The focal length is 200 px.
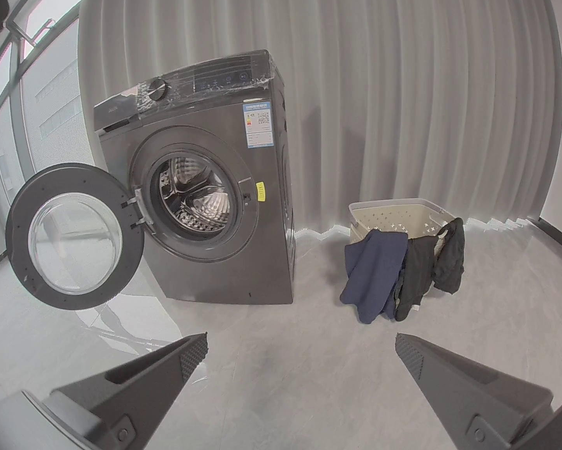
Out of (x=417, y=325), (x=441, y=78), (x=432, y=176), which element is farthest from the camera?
(x=432, y=176)

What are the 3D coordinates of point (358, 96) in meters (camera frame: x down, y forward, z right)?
(-0.642, 0.873, 0.373)

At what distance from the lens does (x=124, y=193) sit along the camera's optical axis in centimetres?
55.7

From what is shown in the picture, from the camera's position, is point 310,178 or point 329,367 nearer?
point 329,367

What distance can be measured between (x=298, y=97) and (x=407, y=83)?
1.817 ft

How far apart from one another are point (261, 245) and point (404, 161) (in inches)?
35.67

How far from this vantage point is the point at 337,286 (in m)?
0.852

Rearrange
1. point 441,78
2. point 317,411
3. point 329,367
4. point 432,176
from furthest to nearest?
point 432,176 > point 441,78 > point 329,367 > point 317,411

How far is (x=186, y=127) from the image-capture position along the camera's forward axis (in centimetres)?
49.3

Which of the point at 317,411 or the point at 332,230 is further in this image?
the point at 332,230

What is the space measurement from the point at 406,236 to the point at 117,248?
90.3 cm

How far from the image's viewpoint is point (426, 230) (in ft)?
2.440

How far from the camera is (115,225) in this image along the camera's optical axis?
552mm

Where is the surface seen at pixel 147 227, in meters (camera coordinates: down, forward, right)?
(0.005, 0.667, -0.484)

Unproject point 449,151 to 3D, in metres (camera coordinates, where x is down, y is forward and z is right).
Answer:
(-0.445, 0.926, 0.972)

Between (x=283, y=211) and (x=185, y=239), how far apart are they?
366mm

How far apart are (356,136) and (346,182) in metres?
0.269

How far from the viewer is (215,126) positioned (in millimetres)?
486

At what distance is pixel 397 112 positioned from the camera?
862mm

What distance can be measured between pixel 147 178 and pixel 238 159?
0.311 m

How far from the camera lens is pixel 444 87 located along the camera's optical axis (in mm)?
758

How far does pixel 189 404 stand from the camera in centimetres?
45.6
